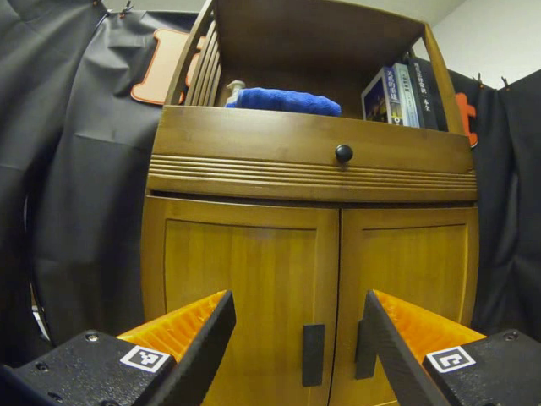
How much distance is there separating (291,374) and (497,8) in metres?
2.562

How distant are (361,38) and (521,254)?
3.877ft

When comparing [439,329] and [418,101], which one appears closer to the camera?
[439,329]

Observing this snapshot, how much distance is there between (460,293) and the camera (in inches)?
13.97

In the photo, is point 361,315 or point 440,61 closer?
point 361,315

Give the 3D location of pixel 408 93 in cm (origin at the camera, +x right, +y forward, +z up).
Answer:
(31.6, 51.4, 28.1)

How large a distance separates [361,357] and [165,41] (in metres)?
1.034

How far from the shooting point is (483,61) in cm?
115.0

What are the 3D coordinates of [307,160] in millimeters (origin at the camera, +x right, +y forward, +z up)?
(49, 357, 65)

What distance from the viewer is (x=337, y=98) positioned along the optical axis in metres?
0.736

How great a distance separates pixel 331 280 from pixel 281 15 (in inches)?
26.85

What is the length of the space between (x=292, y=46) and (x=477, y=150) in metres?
0.855

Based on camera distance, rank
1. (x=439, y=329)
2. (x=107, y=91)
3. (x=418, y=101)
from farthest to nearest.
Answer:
(x=107, y=91), (x=418, y=101), (x=439, y=329)

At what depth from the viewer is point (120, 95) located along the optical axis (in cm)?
64.5

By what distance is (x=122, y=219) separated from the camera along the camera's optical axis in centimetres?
63.0

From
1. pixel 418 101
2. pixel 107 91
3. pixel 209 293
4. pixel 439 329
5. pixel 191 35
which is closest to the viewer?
pixel 439 329

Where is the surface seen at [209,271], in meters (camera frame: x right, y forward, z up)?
(-0.080, 0.334, -0.102)

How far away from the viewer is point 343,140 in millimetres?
367

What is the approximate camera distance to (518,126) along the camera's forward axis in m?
0.790

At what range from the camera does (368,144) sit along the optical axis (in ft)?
1.210

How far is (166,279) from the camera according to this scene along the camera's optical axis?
1.069 ft

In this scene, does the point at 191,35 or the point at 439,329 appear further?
the point at 191,35

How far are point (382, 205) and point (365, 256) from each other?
0.089 metres
